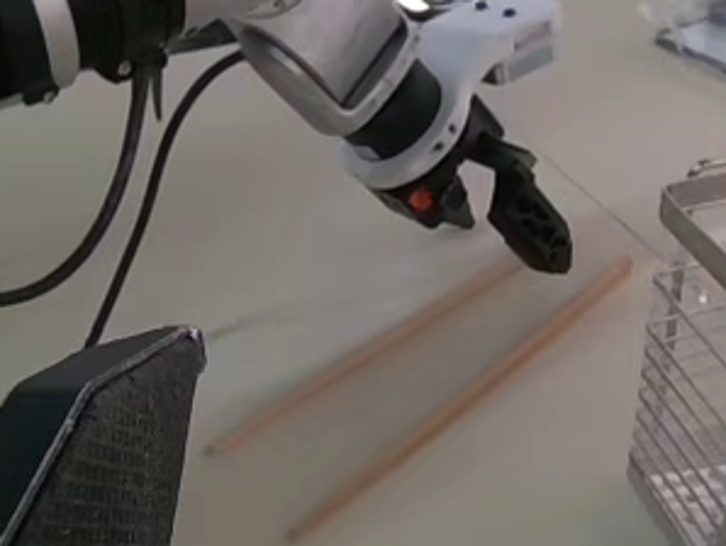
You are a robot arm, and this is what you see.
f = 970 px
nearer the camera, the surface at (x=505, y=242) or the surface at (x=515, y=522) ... the surface at (x=515, y=522)
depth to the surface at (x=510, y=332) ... 0.457 m
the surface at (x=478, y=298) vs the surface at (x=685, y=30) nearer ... the surface at (x=478, y=298)
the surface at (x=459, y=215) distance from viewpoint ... 0.502 m
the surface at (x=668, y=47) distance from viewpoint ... 0.734 m
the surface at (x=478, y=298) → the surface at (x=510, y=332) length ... 0.031 m
